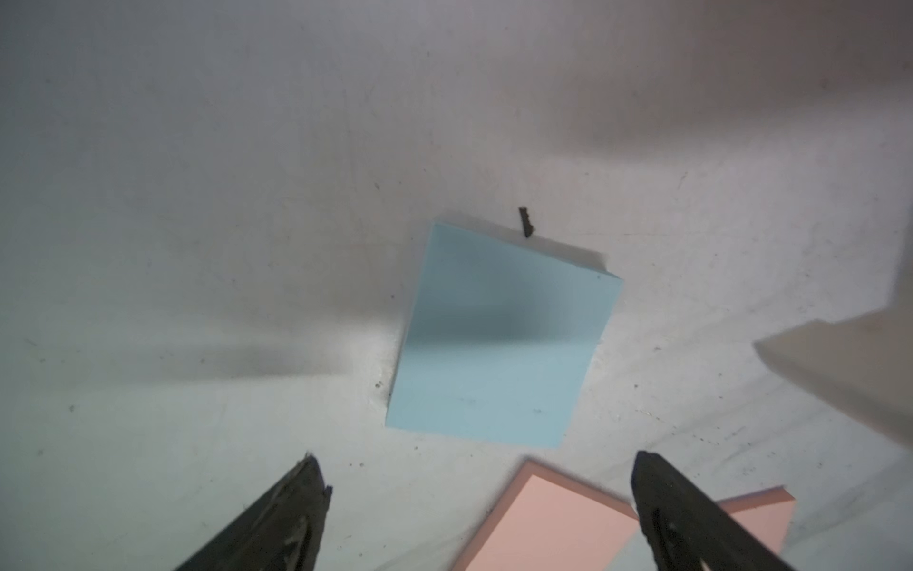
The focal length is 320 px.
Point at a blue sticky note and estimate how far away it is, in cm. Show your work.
Position in the image: (511, 312)
Edge pixels: (477, 438), (528, 249)
Span in the image = sqrt((528 - 477)^2 + (438 - 249)^2) = 196 px
Real span ≈ 7.8 cm
Distance = focal length * real span / span in the image = 320 * 7.8 / 196 = 12.7 cm
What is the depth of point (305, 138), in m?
0.099
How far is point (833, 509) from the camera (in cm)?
22.6
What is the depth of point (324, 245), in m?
0.109
